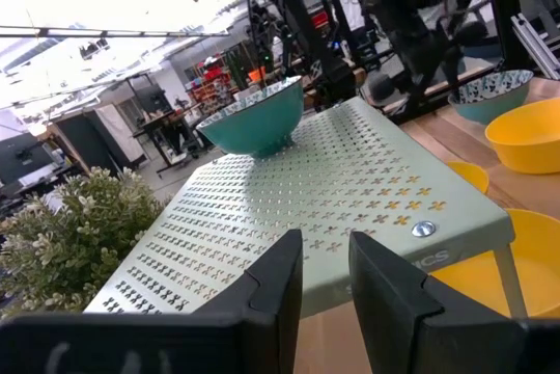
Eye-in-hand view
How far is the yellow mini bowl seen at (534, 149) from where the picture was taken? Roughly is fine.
14 inches

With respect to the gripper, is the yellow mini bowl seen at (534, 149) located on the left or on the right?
Right

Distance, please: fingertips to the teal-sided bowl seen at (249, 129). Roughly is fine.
9 inches

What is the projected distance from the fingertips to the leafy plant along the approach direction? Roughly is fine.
7 inches

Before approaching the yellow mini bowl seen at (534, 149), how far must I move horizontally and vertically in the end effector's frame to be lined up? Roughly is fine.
Right: 9 inches, then down: 1 inch

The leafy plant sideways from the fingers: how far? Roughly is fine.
Left: 9 inches

